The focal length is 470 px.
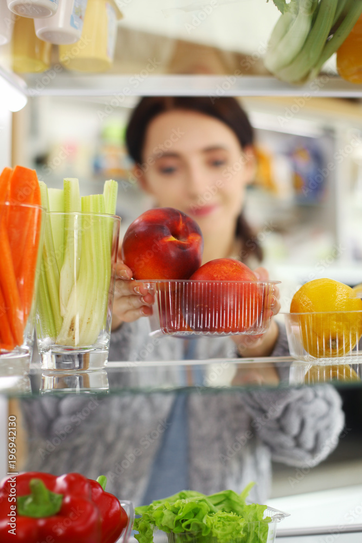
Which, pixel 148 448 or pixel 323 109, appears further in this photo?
pixel 323 109

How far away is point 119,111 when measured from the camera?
2037mm

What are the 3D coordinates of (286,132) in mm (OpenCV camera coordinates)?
(511, -670, 2258)

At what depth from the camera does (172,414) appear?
1384 mm

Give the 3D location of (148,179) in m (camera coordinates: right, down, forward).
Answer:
(-0.12, -0.33, 1.68)

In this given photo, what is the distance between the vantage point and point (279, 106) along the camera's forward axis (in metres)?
2.18

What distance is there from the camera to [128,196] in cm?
206

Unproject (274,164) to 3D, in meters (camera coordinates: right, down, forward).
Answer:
(0.44, -0.51, 2.21)

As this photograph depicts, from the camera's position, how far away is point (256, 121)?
2.20m

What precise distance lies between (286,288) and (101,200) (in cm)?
163

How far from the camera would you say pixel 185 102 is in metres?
1.66

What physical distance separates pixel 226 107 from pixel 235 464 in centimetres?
116

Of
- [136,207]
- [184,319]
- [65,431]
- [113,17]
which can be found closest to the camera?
[184,319]

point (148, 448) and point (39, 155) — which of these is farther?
point (39, 155)

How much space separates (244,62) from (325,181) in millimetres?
1824

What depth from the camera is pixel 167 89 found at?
0.57m

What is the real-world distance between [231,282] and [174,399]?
0.97 m

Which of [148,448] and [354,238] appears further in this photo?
[354,238]

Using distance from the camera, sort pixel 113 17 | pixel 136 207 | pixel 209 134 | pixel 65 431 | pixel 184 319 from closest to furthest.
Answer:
1. pixel 184 319
2. pixel 113 17
3. pixel 65 431
4. pixel 209 134
5. pixel 136 207

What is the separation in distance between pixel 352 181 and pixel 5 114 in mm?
2065

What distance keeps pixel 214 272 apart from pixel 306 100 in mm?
2016

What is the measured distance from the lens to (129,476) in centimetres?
134

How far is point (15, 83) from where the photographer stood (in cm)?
54
